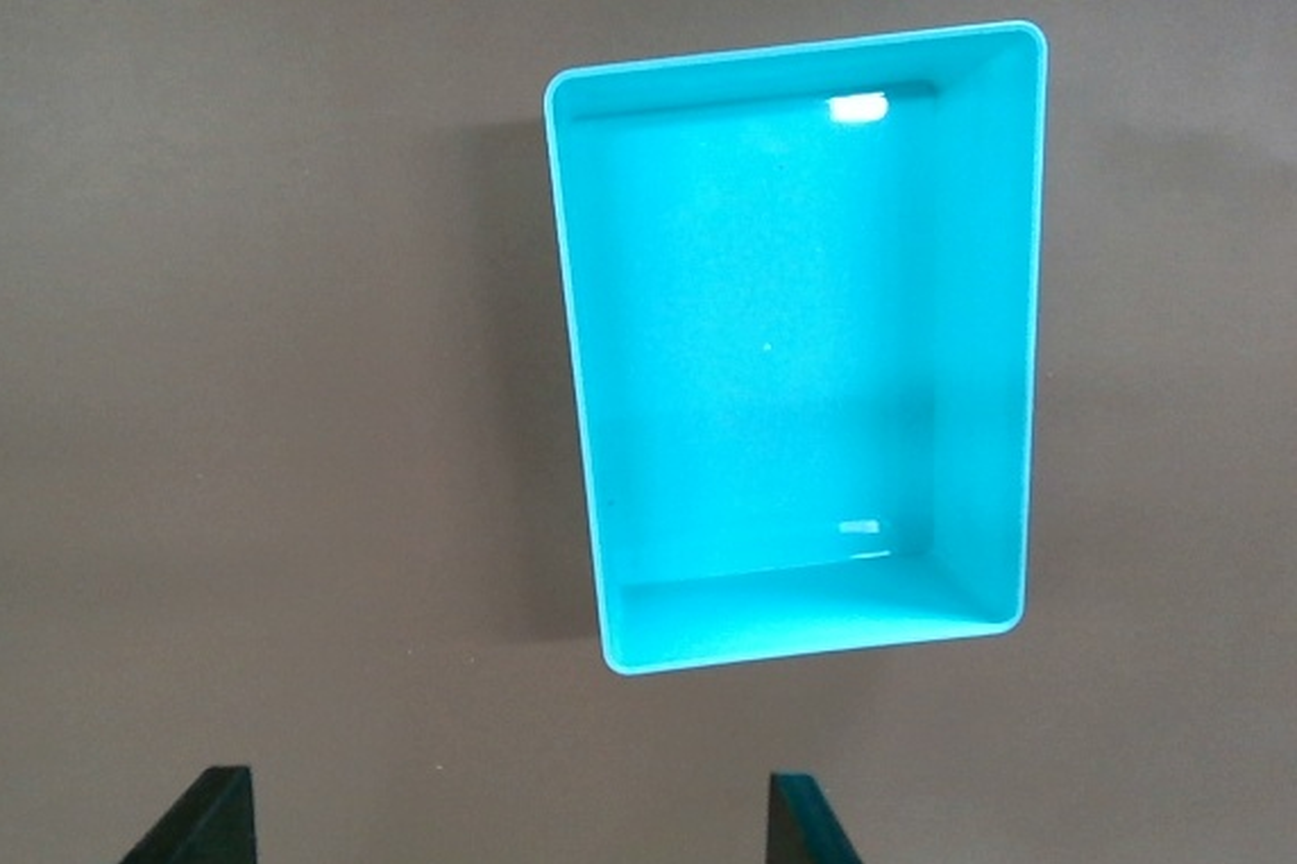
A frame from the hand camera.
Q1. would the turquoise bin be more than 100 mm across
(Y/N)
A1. Y

